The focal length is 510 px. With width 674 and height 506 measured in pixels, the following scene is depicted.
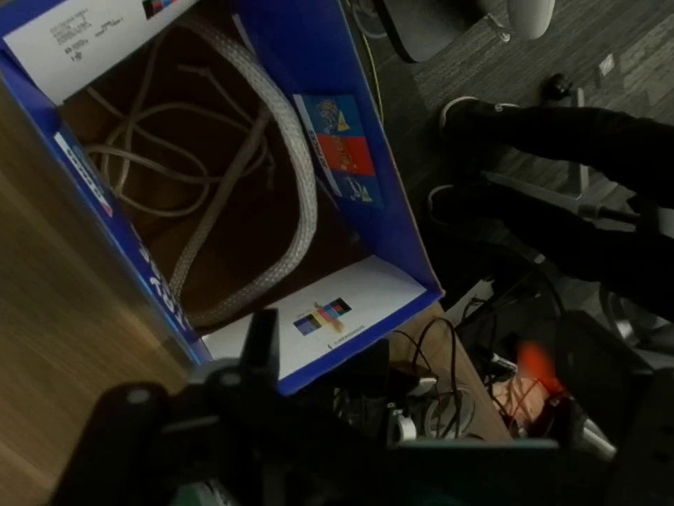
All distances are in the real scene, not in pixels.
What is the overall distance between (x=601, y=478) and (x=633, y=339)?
1.44m

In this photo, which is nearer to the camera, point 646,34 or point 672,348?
point 672,348

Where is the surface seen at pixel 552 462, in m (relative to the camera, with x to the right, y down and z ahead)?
(0.038, 0.037, 0.092)

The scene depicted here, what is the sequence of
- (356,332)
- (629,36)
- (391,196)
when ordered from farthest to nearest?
(629,36)
(356,332)
(391,196)

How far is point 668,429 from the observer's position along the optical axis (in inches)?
3.64

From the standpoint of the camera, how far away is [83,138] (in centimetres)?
42.6

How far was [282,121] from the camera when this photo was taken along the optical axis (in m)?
0.33

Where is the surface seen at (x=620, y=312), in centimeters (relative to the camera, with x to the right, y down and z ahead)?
(70.7, 14.8, 130.6)

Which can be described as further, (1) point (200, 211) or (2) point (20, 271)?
(1) point (200, 211)

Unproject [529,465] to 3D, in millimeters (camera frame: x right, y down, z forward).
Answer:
(34, 37, 92)

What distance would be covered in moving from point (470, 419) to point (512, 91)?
1130mm

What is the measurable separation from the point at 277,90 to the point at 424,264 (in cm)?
15.1

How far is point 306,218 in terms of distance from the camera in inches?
14.48

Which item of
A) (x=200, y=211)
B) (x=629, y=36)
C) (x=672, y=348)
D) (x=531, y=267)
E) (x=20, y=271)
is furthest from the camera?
(x=629, y=36)

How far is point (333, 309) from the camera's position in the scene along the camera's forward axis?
1.210 ft

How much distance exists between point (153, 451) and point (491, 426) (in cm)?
77.8

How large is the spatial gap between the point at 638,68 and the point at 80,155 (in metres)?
1.95

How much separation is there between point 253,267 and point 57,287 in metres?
0.18

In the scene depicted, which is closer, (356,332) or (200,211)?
(356,332)

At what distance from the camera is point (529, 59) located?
1.52m

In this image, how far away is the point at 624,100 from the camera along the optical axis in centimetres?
176.1

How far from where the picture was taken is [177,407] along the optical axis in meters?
0.11

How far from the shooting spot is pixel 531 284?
1.05 meters
